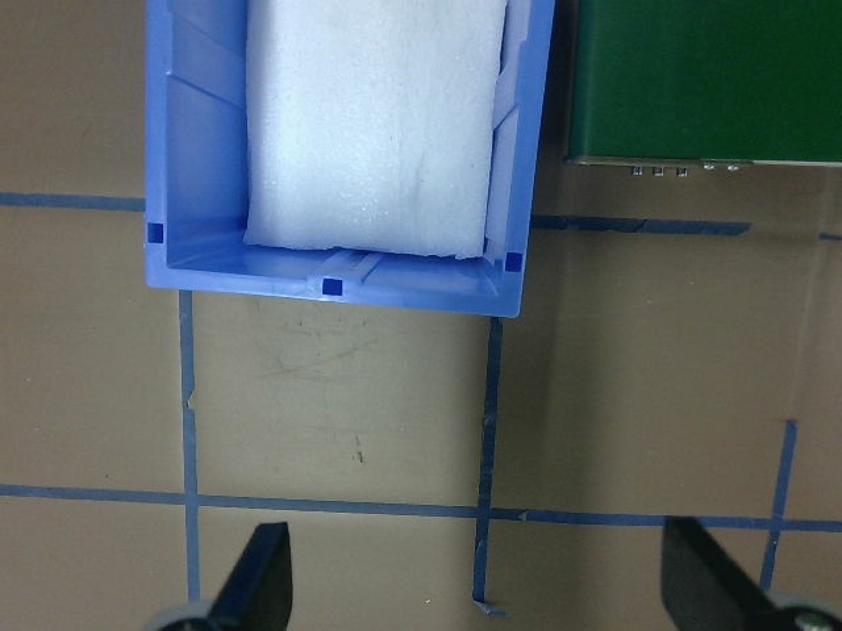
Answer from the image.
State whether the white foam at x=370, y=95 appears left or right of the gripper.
left
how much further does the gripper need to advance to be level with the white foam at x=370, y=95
10.4 in
